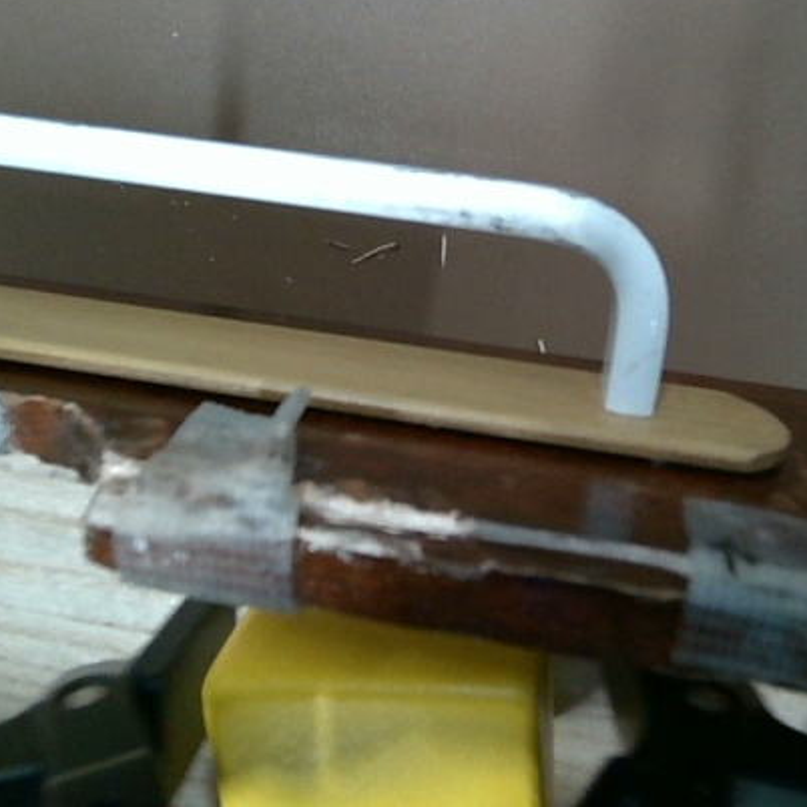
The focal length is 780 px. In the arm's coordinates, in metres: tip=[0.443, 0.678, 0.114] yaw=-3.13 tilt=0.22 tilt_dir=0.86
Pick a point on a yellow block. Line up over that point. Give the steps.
Yellow block: at (384, 727)
Going straight down, the gripper lands at: (494, 403)
Gap right in the image: about 0.004 m
Gap up in the image: about 0.016 m, after correcting for the viewing angle (in raw pixels, the point is below the landing spot)
Image right, in the arm's axes = (cos(yaw), sin(yaw)) = (cos(-3.13), sin(-3.13)) = (-1.000, -0.012)
Image up, in the arm's axes = (-sin(yaw), cos(yaw)) = (0.012, -1.000)
Move = gap right * image right + gap up * image up = 0.004 * (-1.000, -0.012) + 0.016 * (0.012, -1.000) = (-0.004, -0.016) m
Target = tip + move = (0.443, 0.678) + (-0.004, -0.016) = (0.439, 0.662) m
Length of the move = sqrt((-0.004)^2 + (-0.016)^2) = 0.016 m
Lined up to begin with (within 0.02 m)? 0.016 < 0.02, so yes
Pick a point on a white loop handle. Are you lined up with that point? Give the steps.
White loop handle: at (336, 197)
Going straight down, the gripper lands at: (494, 403)
Gap right in the image: about -0.005 m
Gap up in the image: about 0.090 m
Image right, in the arm's axes = (cos(yaw), sin(yaw)) = (cos(-3.13), sin(-3.13)) = (-1.000, -0.012)
Image up, in the arm's axes = (-sin(yaw), cos(yaw)) = (0.012, -1.000)
Move = gap right * image right + gap up * image up = -0.005 * (-1.000, -0.012) + 0.090 * (0.012, -1.000) = (0.006, -0.090) m
Target = tip + move = (0.443, 0.678) + (0.006, -0.090) = (0.449, 0.588) m
Length of the move = sqrt(0.006^2 + (-0.090)^2) = 0.090 m
Lined up (within 0.02 m)? 0.090 >= 0.02, so no
